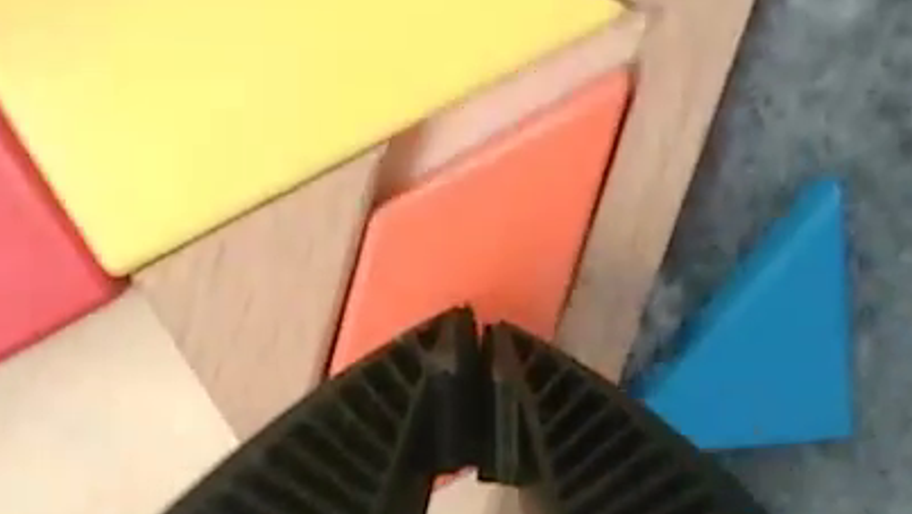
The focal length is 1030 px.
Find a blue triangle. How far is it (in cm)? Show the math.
Location: (754, 379)
Edges: (729, 283), (849, 383)
Size in pixels = √((849 − 729)² + (383 − 283)²) = 156 px
Real size ≈ 2.0 cm
Depth = focal length × real size / size in pixels = 1030 × 2.0 / 156 = 13.2 cm
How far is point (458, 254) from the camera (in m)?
0.12
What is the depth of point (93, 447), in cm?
13.1
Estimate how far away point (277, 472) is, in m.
0.09
